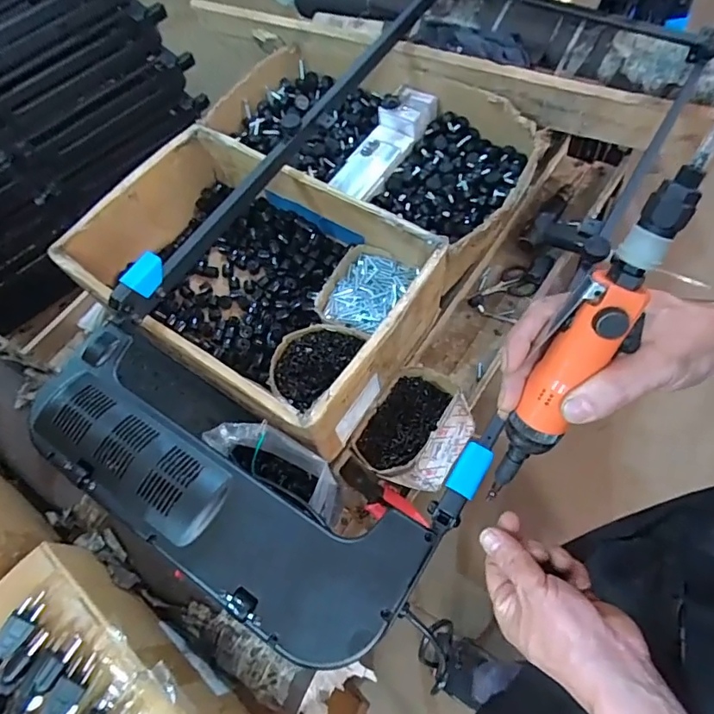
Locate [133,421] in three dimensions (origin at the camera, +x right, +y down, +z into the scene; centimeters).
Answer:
(-25.4, 7.3, 56.6)

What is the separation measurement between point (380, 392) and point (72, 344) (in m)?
0.616

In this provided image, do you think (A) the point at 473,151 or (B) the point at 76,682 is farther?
(A) the point at 473,151

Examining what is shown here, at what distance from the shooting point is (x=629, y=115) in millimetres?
860

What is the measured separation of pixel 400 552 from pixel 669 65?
888 mm

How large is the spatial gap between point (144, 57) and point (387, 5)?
79.8 centimetres

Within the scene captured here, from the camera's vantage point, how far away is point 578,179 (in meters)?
1.035

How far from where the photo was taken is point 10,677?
0.430m

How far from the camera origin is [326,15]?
1.121 m

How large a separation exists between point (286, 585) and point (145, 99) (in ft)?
4.957

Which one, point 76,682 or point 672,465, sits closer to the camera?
point 76,682

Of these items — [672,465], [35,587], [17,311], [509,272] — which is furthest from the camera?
[17,311]

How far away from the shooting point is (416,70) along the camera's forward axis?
954 mm

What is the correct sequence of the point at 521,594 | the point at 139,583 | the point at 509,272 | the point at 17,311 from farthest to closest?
the point at 17,311 > the point at 509,272 > the point at 139,583 > the point at 521,594

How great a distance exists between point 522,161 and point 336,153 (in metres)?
0.359

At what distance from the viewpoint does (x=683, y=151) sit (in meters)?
0.868

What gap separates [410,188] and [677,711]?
0.825 m

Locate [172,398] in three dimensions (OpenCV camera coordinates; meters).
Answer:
(-0.313, 0.071, 0.843)

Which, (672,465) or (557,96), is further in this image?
(672,465)

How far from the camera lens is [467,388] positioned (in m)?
0.854

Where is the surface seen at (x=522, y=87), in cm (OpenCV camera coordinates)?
(29.4, -47.7, 88.1)

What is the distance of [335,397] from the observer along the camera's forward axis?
635mm

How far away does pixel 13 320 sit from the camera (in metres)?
1.729
